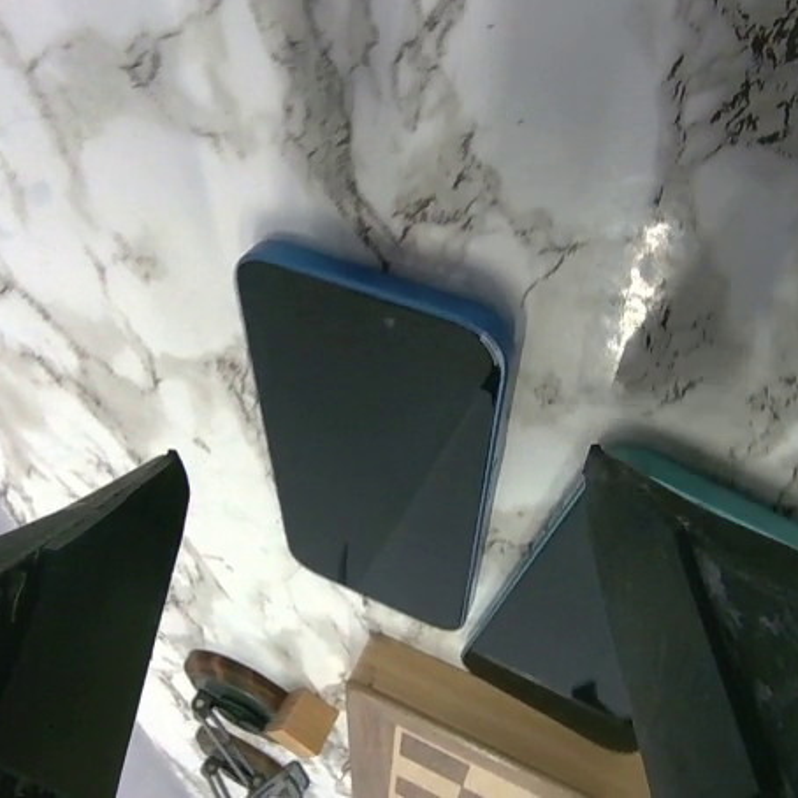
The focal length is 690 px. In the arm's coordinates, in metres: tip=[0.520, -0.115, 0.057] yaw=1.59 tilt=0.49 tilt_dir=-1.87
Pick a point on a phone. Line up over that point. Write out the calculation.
Phone: at (382, 371)
Going straight down, the gripper lands at: (436, 395)
Gap right in the picture ≈ -0.014 m
Gap up in the picture ≈ 0.002 m
Picture right, in the arm's axes = (cos(yaw), sin(yaw)) = (cos(1.59), sin(1.59)) = (-0.019, 1.000)
Picture up, in the arm's axes = (-sin(yaw), cos(yaw)) = (-1.000, -0.019)
Move = gap right * picture right + gap up * picture up = -0.014 * (-0.019, 1.000) + 0.002 * (-1.000, -0.019) = (-0.002, -0.014) m
Goal = tip + move = (0.520, -0.115) + (-0.002, -0.014) = (0.518, -0.129) m
Distance to move = sqrt((-0.002)^2 + (-0.014)^2) = 0.014 m
Lined up already (within 0.02 m)? 0.014 < 0.02, so yes
